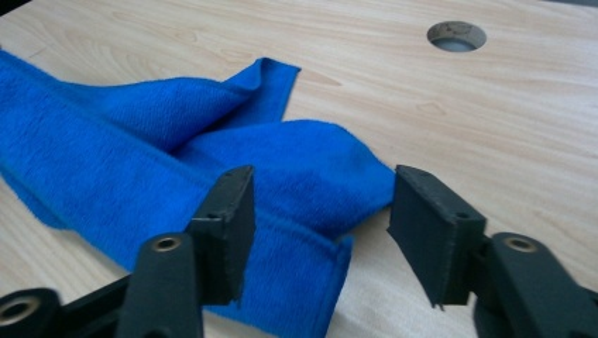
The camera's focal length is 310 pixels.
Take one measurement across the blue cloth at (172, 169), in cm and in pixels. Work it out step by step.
Real span ~ 13.4 cm
Edges: (125, 268), (216, 82)
Span in pixels = sqrt((216 - 125)**2 + (268 - 82)**2) = 207 px
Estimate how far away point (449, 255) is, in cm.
7.2
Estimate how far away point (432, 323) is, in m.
0.148
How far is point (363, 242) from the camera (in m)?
0.175
